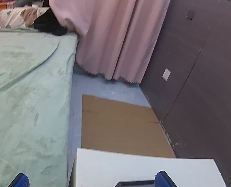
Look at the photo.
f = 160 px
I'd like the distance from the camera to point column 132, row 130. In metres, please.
1.15 m
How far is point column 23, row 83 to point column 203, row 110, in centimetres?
99 cm
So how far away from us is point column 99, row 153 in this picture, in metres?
0.31 m
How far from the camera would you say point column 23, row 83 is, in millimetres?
452 mm
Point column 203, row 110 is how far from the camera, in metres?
0.92 m
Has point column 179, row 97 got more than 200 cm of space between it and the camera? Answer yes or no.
no
